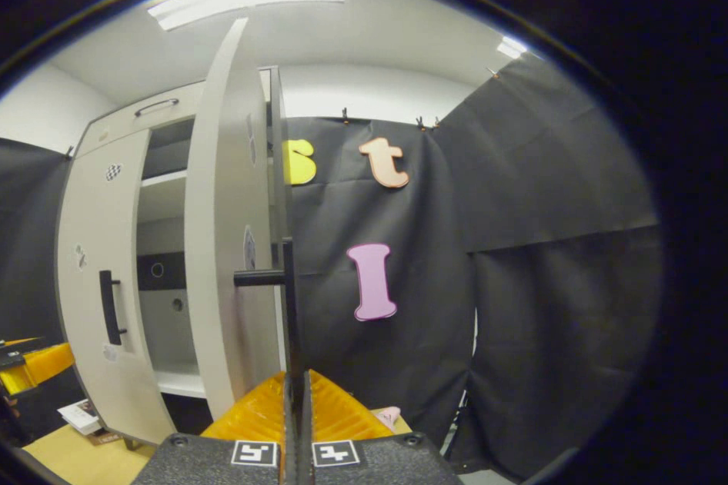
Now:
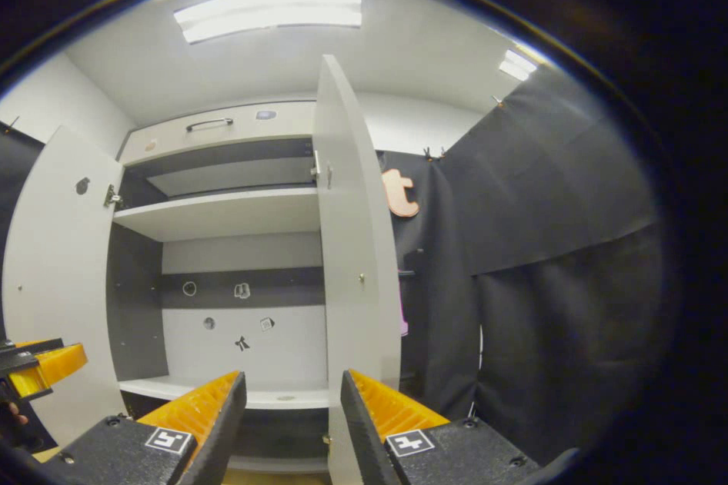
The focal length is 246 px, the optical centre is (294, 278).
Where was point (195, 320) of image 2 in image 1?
[164, 301]
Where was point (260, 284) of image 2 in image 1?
hidden
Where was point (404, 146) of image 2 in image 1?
[395, 115]
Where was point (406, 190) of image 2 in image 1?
[395, 159]
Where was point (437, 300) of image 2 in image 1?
[427, 279]
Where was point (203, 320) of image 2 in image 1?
[171, 301]
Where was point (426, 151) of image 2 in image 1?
[419, 121]
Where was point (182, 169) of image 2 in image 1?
hidden
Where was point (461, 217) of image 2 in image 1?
[456, 190]
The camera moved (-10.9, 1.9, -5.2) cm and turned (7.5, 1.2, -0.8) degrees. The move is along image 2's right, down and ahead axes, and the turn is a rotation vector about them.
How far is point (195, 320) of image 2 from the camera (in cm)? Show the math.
In image 1: (164, 301)
Lens distortion: too large to triangulate
Depth by eye ≈ 69.8 cm
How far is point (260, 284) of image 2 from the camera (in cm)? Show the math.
In image 1: hidden, so can't triangulate
Depth by eye ≈ 70.8 cm
